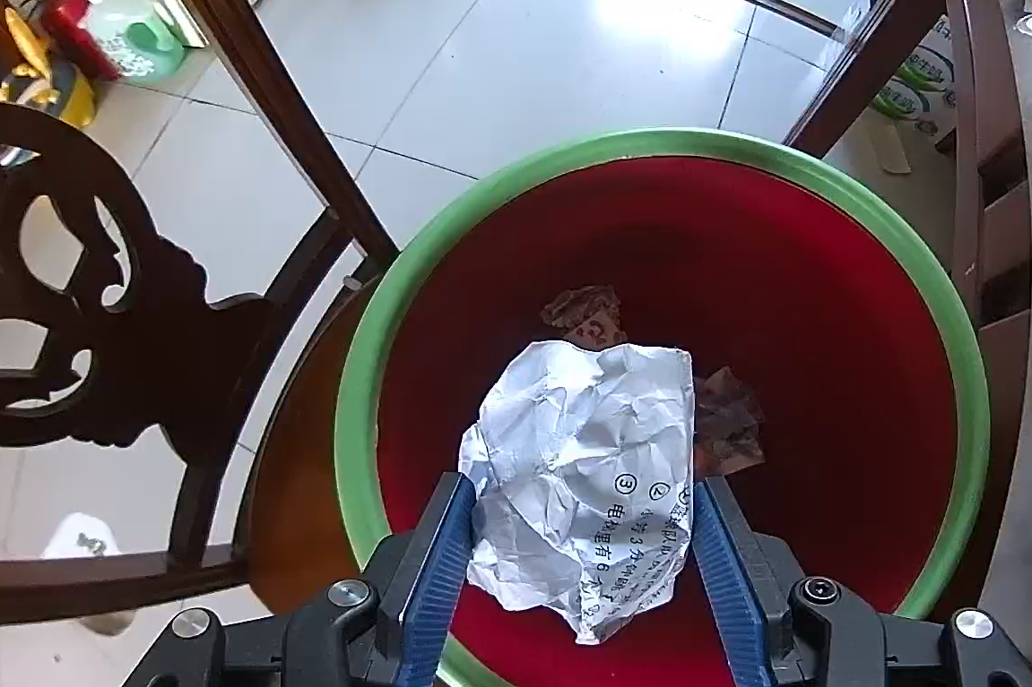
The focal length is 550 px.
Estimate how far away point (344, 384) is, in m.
0.169
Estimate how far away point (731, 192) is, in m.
0.227
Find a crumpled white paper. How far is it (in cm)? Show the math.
Location: (590, 459)
Opposite edges: (476, 489), (689, 495)
Size in pixels = √((689 − 476)² + (495 − 489)²) = 213 px
Physical size ≈ 4.3 cm
Distance from the camera = focal length × physical size ÷ size in pixels = 550 × 4.3 ÷ 213 = 11.1 cm
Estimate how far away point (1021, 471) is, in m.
0.138
